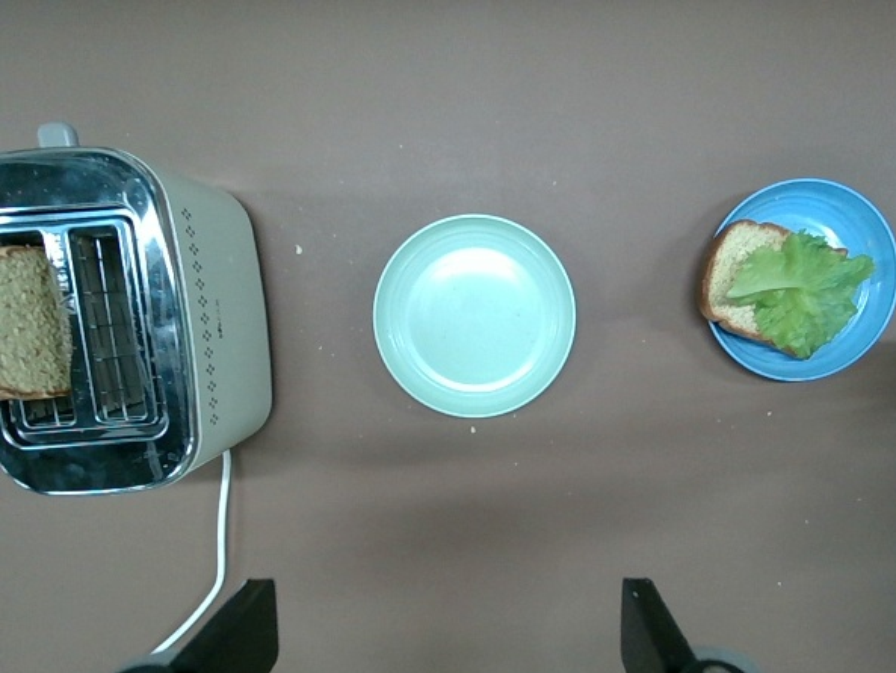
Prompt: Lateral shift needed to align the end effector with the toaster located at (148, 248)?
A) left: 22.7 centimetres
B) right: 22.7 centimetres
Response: A

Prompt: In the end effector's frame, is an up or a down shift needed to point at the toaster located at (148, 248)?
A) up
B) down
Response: A

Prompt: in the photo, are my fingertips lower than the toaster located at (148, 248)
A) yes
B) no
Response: A

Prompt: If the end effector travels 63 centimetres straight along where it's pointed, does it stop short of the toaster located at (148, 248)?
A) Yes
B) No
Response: B

